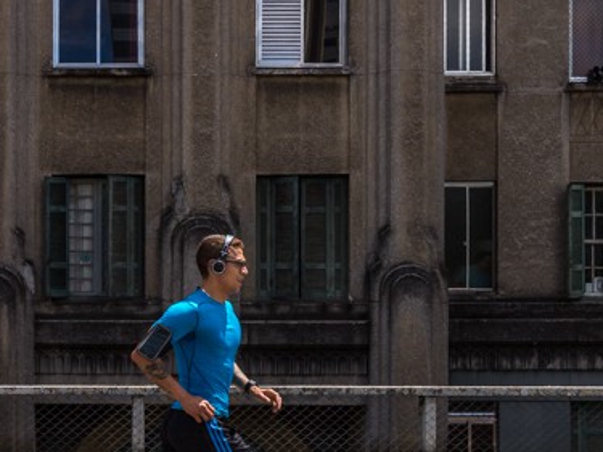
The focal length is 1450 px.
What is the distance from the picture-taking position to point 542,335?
19.7 meters

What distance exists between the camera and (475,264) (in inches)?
804

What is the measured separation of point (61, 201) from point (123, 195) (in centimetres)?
85

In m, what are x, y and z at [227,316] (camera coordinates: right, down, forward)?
(-0.39, 0.48, 7.67)

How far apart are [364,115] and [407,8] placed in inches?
61.5

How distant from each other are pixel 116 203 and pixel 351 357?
3.93 meters

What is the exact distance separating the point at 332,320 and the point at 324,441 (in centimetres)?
164

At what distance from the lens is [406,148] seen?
1965 cm

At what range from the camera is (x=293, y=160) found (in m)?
20.2

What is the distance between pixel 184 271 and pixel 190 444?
12.4 metres

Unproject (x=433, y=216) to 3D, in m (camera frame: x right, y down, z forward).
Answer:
(1.80, -0.13, 19.73)

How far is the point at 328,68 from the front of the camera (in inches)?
793

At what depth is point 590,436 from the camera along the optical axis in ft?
65.0

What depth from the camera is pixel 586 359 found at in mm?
19715

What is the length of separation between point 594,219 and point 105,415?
24.2ft

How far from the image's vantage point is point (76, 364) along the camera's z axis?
20.1 m

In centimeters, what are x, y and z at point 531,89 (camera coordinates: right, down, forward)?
(324, -193, 2032)

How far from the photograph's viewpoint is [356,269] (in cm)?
2002
